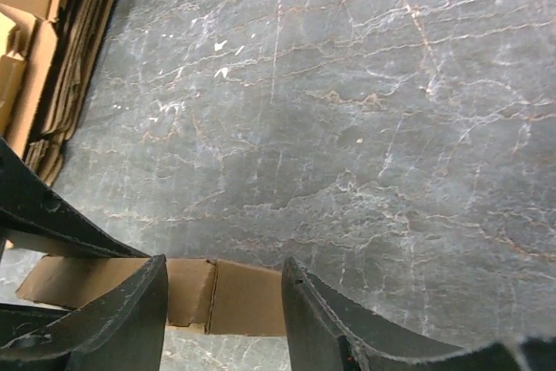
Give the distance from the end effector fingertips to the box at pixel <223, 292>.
0.4 in.
